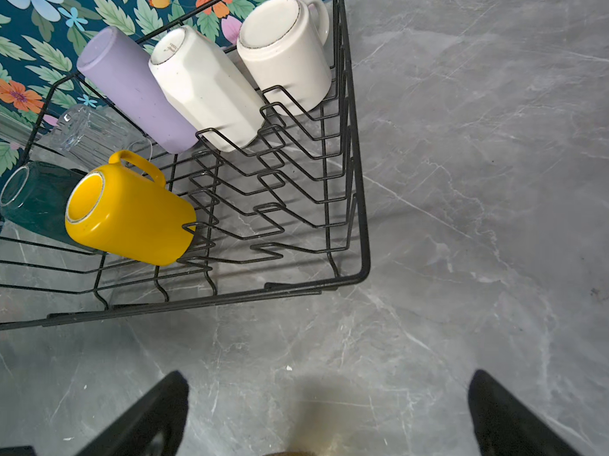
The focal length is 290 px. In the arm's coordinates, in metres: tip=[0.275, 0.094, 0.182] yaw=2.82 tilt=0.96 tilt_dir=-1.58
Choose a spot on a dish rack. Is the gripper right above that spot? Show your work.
Dish rack: at (280, 227)
Where the gripper would land: (402, 374)
Offset right in the picture ~ -0.113 m
Offset up in the picture ~ 0.134 m
Picture right, in the arm's axes = (cos(yaw), sin(yaw)) = (cos(2.82), sin(2.82)) = (-0.949, 0.316)
Picture up, in the arm's axes = (-sin(yaw), cos(yaw)) = (-0.316, -0.949)
Move = offset right * picture right + offset up * picture up = -0.113 * (-0.949, 0.316) + 0.134 * (-0.316, -0.949) = (0.065, -0.163) m
Goal = tip + move = (0.275, 0.094) + (0.065, -0.163) = (0.340, -0.069) m
Length of the move = sqrt(0.065**2 + (-0.163)**2) = 0.175 m
Lined up (within 0.02 m)? 0.175 >= 0.02, so no
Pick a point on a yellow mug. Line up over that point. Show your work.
Yellow mug: at (125, 216)
Where the gripper would land: (402, 374)
Offset right in the picture ~ -0.225 m
Offset up in the picture ~ 0.123 m
Picture right, in the arm's axes = (cos(yaw), sin(yaw)) = (cos(2.82), sin(2.82)) = (-0.949, 0.316)
Picture up, in the arm's axes = (-sin(yaw), cos(yaw)) = (-0.316, -0.949)
Move = offset right * picture right + offset up * picture up = -0.225 * (-0.949, 0.316) + 0.123 * (-0.316, -0.949) = (0.175, -0.188) m
Goal = tip + move = (0.275, 0.094) + (0.175, -0.188) = (0.450, -0.094) m
Length of the move = sqrt(0.175**2 + (-0.188)**2) = 0.257 m
Lined up before moving (within 0.02 m)? 0.257 >= 0.02, so no
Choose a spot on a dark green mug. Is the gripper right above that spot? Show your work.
Dark green mug: at (39, 186)
Where the gripper would land: (402, 374)
Offset right in the picture ~ -0.338 m
Offset up in the picture ~ 0.164 m
Picture right, in the arm's axes = (cos(yaw), sin(yaw)) = (cos(2.82), sin(2.82)) = (-0.949, 0.316)
Picture up, in the arm's axes = (-sin(yaw), cos(yaw)) = (-0.316, -0.949)
Move = offset right * picture right + offset up * picture up = -0.338 * (-0.949, 0.316) + 0.164 * (-0.316, -0.949) = (0.269, -0.262) m
Goal = tip + move = (0.275, 0.094) + (0.269, -0.262) = (0.544, -0.168) m
Length of the move = sqrt(0.269**2 + (-0.262)**2) = 0.376 m
Lined up (within 0.02 m)? 0.376 >= 0.02, so no
